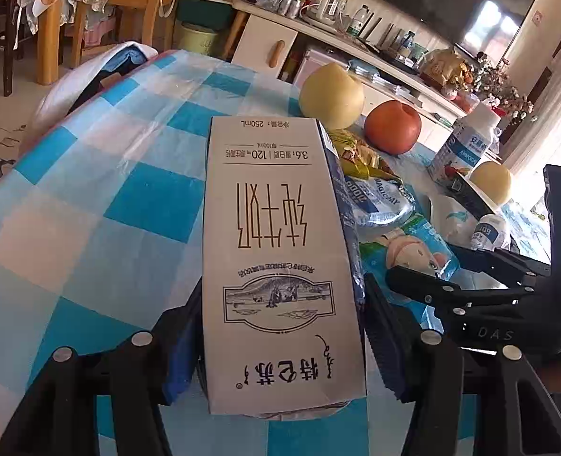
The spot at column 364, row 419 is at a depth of 0.13 meters.
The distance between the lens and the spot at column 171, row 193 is 0.18 meters.
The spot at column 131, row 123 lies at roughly 0.21 meters from the camera.
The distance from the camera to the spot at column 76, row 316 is 0.11 meters.
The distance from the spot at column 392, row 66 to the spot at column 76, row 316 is 1.53 meters.
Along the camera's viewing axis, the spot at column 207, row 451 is 0.10 meters out.
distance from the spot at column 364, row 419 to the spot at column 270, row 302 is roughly 0.10 meters
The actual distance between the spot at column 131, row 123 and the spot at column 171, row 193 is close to 0.09 meters.
